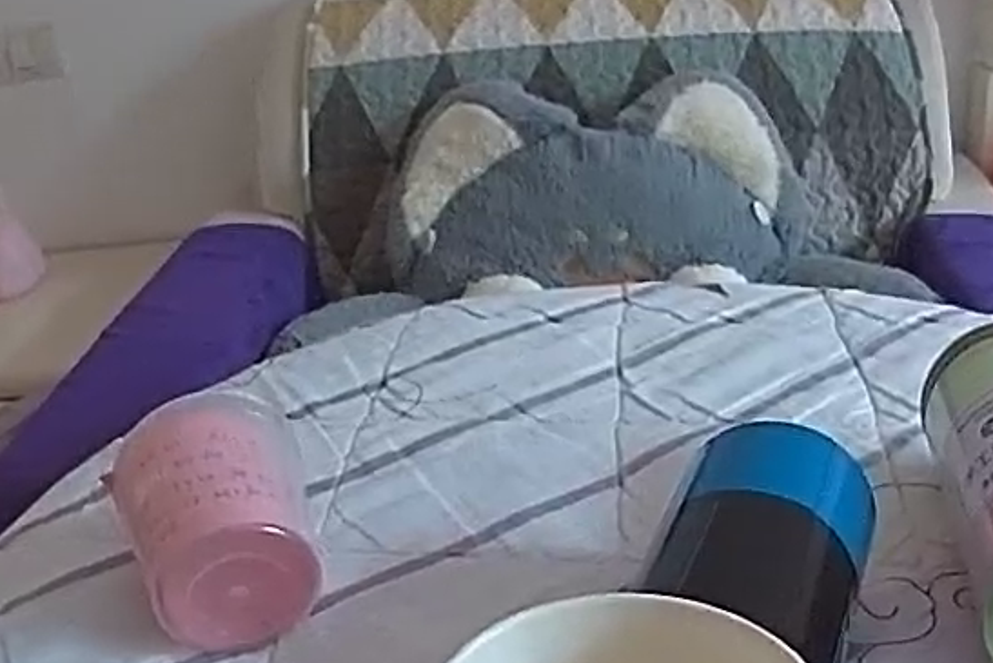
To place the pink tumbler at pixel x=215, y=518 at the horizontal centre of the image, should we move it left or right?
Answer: right
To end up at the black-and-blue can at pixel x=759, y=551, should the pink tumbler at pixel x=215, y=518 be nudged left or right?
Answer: right
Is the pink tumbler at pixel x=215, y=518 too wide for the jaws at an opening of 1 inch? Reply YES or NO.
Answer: YES
